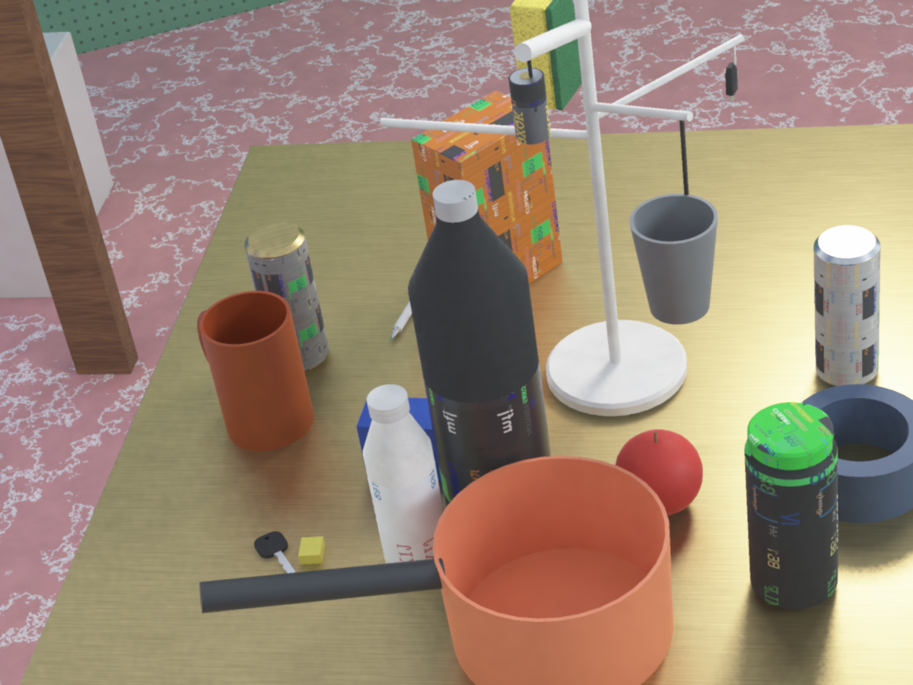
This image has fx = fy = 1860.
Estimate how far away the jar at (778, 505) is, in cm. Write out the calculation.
Actual span ≈ 6.3 cm
Opposite edges: (747, 506), (837, 505)
Span in the image = √((837 − 747)² + (506 − 505)²) = 90 px
Distance from the camera = focal length × actual span ÷ span in the image = 1860 × 6.3 ÷ 90 = 130.2 cm
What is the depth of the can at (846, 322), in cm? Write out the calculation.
Actual span ≈ 13.6 cm
Opposite edges: (846, 226), (846, 383)
Span in the image = 383 − 226 = 157 px
Distance from the camera = focal length × actual span ÷ span in the image = 1860 × 13.6 ÷ 157 = 161.1 cm
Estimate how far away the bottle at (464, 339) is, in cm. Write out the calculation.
Actual span ≈ 8.5 cm
Opposite edges: (418, 348), (534, 328)
Span in the image = √((534 − 418)² + (348 − 328)²) = 118 px
Distance from the camera = focal length × actual span ÷ span in the image = 1860 × 8.5 ÷ 118 = 134.0 cm
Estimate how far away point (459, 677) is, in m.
1.360
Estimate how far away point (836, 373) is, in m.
1.550
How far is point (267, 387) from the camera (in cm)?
155.3
